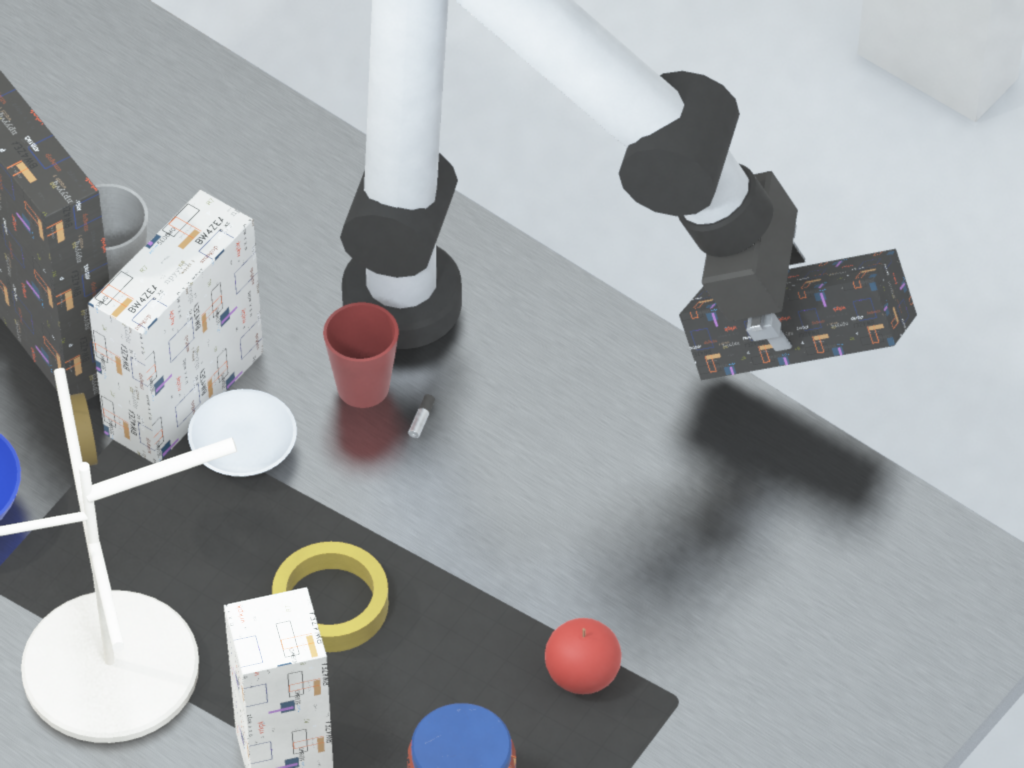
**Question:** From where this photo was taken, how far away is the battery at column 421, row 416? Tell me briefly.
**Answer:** Around 3.75 meters.

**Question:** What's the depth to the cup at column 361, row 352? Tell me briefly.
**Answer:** Close to 3.78 meters.

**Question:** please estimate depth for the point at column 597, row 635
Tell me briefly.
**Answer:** Around 3.54 meters.

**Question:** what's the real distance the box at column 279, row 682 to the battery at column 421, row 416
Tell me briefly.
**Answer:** ~0.43 meters

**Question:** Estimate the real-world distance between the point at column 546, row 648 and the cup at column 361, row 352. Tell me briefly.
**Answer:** approx 0.37 meters

